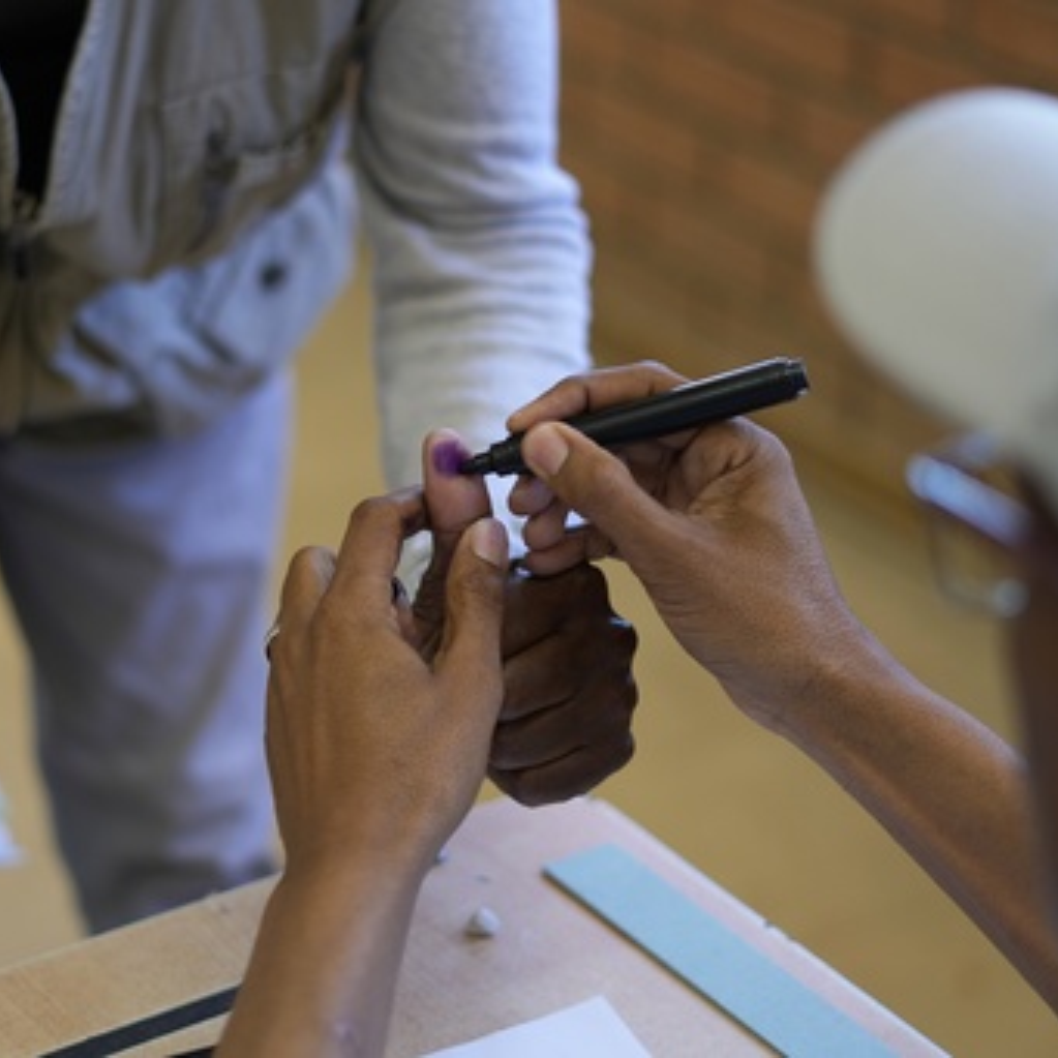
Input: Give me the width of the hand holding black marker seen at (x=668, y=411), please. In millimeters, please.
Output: Around 13 mm
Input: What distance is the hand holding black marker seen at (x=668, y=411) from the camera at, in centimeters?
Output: Around 124 cm
